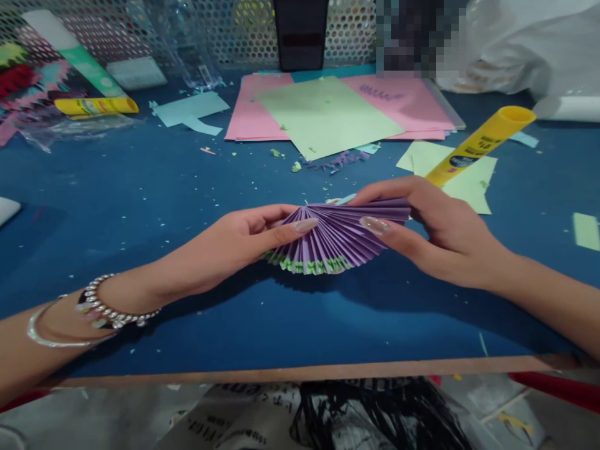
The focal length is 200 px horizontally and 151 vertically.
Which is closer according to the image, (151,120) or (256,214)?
(256,214)

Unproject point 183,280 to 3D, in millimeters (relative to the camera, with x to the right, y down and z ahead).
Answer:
(-74, 47, 125)

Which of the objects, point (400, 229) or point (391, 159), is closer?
point (400, 229)

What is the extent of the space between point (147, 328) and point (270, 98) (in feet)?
1.373

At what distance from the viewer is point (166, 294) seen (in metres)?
0.131

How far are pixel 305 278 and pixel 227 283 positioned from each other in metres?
0.072

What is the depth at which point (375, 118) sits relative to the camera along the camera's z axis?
0.923ft

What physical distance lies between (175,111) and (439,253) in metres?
0.415

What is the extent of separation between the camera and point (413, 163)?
0.246 m

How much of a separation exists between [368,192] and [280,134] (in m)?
0.216

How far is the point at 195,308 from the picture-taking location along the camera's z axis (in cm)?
17.2

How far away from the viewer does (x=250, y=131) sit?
27.5 cm

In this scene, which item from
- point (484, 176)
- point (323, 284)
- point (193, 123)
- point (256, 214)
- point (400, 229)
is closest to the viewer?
point (400, 229)

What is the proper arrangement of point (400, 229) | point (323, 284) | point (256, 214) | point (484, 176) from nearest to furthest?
point (400, 229), point (256, 214), point (323, 284), point (484, 176)

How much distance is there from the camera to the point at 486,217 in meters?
0.211

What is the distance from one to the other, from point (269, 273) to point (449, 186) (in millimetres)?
243

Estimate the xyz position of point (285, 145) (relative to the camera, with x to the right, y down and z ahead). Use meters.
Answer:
(-0.020, -0.144, 0.266)

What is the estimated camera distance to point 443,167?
205 mm

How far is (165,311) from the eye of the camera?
169 millimetres

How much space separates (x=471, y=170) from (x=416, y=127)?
107mm

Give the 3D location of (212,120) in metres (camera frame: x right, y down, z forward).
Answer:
(-0.134, -0.212, 0.298)

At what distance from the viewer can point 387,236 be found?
0.120 m

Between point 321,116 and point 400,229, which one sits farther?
point 321,116
